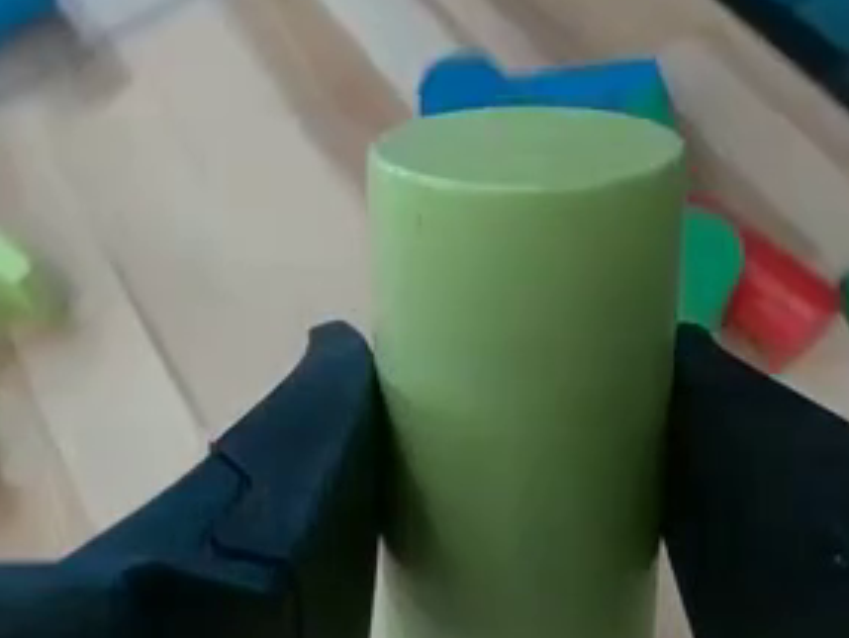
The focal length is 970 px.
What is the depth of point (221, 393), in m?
0.33
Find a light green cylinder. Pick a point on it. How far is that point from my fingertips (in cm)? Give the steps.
Where the fingertips would meet: pixel (511, 378), depth: about 11.0 cm
Light green cylinder: pixel (520, 197), depth: about 7.9 cm
Ahead = object depth - fingertip depth = 7.9 - 11.0 = -3.1 cm
Right of the fingertips: about -0.2 cm
Down from the fingertips: about -2.0 cm
Straight-line distance = sqrt(ahead^2 + right^2 + down^2) = sqrt((-3.1)^2 + (-0.2)^2 + (-2.0)^2) = 3.7 cm
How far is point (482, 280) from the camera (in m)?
0.08
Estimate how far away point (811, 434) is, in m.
0.08
